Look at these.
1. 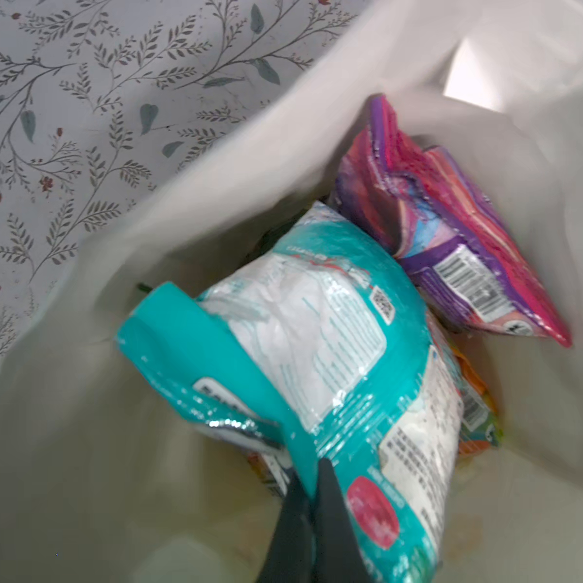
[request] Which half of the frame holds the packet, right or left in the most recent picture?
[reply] right
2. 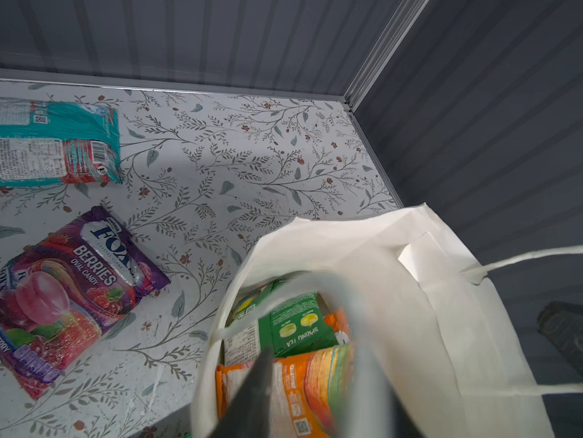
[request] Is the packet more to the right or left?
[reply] left
